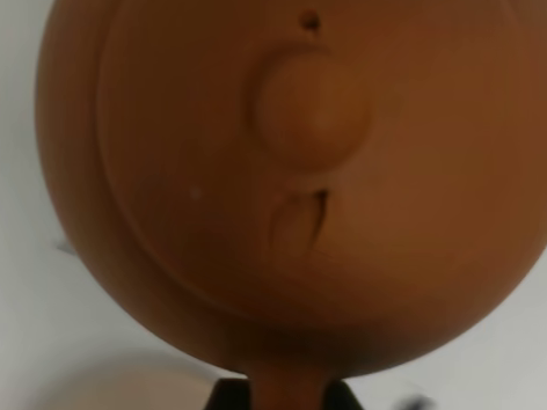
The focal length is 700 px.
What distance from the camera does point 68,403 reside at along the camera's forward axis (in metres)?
0.260

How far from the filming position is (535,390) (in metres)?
0.237

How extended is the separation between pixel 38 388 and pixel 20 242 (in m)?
0.056

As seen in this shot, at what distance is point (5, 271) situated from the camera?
271 millimetres

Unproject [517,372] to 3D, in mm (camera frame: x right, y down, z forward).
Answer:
(82, 56, 238)

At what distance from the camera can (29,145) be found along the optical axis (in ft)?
0.899

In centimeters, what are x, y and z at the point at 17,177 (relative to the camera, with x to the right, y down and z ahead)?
(-10.0, -1.1, 27.5)

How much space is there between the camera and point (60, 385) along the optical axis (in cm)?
26.2

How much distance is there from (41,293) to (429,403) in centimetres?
14.8

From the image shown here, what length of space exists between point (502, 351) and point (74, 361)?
153 millimetres

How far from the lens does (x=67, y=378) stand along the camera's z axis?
0.262 metres

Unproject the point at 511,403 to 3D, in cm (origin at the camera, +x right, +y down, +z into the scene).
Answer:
(8.0, 6.7, 23.8)

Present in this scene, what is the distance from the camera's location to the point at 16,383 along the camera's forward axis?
26.4 centimetres

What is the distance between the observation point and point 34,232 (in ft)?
0.892

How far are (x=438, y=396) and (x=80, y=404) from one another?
130 millimetres

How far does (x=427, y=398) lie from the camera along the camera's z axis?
0.242 meters

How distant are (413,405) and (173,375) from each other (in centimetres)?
8.5
